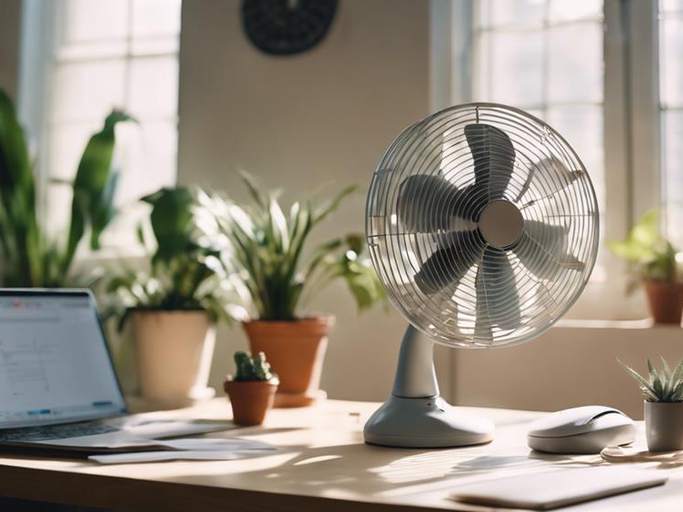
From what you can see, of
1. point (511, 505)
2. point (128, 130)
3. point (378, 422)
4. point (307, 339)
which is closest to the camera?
point (511, 505)

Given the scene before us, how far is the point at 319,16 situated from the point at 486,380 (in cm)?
120

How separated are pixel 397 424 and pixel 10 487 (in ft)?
1.91

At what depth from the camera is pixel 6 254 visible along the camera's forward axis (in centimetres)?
290

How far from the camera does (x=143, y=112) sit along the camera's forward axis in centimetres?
328

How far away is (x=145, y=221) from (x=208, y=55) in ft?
2.15

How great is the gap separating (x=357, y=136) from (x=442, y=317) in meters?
1.33

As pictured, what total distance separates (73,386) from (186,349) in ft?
2.71

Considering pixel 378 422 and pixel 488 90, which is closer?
pixel 378 422

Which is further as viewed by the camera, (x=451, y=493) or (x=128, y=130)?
(x=128, y=130)

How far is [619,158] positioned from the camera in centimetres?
256

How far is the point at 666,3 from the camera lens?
257 cm

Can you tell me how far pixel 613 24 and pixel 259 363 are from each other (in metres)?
1.53

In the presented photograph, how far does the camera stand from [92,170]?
2.76m

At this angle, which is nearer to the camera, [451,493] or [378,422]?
[451,493]

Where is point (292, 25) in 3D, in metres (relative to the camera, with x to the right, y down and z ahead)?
(-0.15, -0.71, 2.79)

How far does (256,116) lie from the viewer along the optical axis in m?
2.85

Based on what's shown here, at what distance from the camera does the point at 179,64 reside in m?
2.98

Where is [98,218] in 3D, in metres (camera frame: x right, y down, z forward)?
(-0.75, -0.12, 2.82)

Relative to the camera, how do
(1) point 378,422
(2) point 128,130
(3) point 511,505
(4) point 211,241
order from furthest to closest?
1. (2) point 128,130
2. (4) point 211,241
3. (1) point 378,422
4. (3) point 511,505

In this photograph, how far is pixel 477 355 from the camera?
2.50 metres

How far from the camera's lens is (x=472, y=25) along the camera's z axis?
2783mm

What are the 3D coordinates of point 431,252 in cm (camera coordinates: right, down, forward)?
(14, -1, 145)
